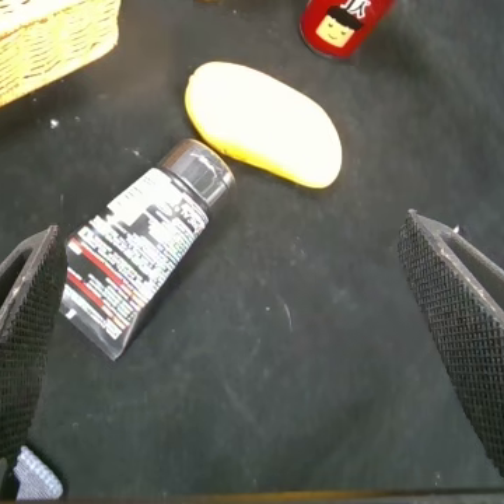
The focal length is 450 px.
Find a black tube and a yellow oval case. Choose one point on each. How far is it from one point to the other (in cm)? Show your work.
Black tube: at (146, 244), depth ≈ 26.2 cm
Yellow oval case: at (262, 123), depth ≈ 30.0 cm
Gap in the image plane ≈ 10.8 cm
Depth gap = 30.0 − 26.2 = 3.8 cm
Distance = √(gap in the image plane² + depth gap²) = √(10.8² + 3.8²) = 11.4 cm
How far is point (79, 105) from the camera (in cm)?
30.9
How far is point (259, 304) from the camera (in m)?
0.30
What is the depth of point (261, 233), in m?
0.32
